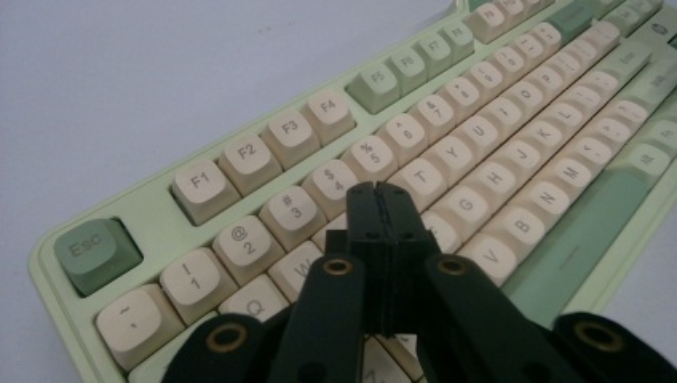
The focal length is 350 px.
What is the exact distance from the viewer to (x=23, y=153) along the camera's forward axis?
0.164 meters

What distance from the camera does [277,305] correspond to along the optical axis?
0.105 metres

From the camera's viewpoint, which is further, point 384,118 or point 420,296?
point 384,118

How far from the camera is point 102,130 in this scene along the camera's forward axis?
175mm

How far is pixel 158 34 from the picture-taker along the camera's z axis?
217 millimetres

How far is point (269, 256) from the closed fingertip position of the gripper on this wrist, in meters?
0.036

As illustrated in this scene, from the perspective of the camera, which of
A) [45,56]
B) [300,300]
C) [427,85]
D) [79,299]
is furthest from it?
[45,56]

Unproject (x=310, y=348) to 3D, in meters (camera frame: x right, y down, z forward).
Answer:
(-0.004, 0.024, 0.052)

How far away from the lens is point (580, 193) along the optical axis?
0.143 meters

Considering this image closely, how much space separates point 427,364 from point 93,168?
169 mm

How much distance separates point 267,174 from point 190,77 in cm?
10.9

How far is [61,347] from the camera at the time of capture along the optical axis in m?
0.123

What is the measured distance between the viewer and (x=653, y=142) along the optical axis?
15.5 centimetres

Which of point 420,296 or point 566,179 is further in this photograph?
point 566,179

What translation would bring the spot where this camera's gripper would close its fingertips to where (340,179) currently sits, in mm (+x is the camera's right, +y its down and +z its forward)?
(-9, -11, 14)

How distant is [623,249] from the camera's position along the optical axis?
0.132m

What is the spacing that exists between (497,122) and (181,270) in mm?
139

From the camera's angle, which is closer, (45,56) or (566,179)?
(566,179)

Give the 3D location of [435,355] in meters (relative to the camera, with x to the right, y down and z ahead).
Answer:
(0.019, 0.032, 0.068)

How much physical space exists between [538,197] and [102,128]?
20.6 centimetres

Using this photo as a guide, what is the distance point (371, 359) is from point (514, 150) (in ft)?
0.352

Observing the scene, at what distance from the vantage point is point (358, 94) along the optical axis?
15.4cm

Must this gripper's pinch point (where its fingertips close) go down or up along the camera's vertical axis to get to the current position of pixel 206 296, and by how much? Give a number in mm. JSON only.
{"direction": "down", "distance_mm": 25}

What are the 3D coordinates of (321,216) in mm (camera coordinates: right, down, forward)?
(-5, 9, 122)

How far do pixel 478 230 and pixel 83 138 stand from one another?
7.46 inches

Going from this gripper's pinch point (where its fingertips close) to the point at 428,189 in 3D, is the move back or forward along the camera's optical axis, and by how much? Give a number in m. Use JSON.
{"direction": "forward", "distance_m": 0.019}

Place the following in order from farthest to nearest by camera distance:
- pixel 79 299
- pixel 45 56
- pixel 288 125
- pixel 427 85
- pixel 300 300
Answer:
pixel 45 56 > pixel 427 85 > pixel 288 125 > pixel 79 299 > pixel 300 300
